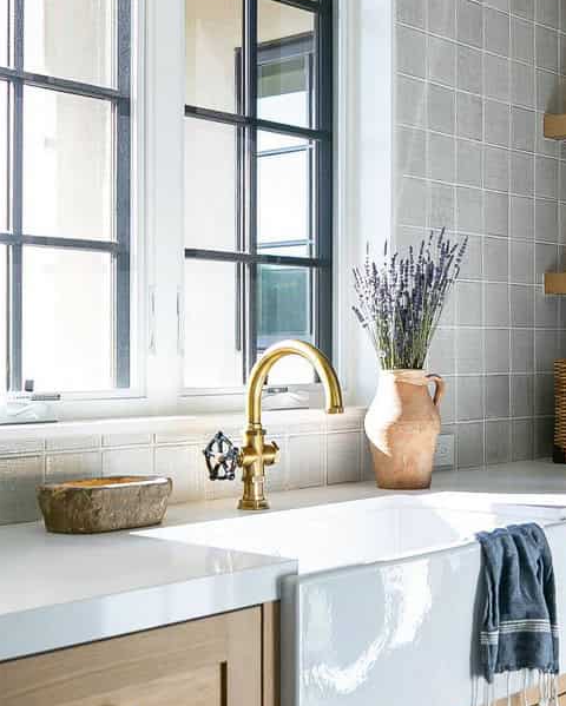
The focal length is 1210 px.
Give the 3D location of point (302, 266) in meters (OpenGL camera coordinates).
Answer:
(0.05, 0.20, -2.84)

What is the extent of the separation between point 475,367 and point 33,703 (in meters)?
1.86

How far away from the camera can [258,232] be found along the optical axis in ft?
8.98

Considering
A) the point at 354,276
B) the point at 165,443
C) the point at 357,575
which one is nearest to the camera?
the point at 357,575

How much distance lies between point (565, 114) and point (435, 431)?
45.1 inches

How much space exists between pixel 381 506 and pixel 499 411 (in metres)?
0.81

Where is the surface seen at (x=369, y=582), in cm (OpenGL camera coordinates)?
(12, -33, -171)

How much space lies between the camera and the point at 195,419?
2432mm

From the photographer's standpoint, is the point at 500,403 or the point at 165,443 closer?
the point at 165,443

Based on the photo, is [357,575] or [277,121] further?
[277,121]

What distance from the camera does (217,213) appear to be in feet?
8.72

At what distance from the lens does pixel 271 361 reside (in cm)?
233

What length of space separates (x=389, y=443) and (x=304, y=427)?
0.69ft

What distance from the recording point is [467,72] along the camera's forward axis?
9.89 ft

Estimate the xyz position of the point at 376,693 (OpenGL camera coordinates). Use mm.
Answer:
(135, -496, -1726)

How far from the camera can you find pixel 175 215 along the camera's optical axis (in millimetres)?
2538

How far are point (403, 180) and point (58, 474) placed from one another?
1.11m

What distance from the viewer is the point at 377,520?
7.86 ft

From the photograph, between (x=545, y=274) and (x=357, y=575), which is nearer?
(x=357, y=575)

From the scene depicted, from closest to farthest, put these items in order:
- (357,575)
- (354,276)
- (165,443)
(357,575) < (165,443) < (354,276)

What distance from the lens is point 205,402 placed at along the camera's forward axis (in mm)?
2600

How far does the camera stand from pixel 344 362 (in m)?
2.86

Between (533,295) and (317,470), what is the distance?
35.7 inches
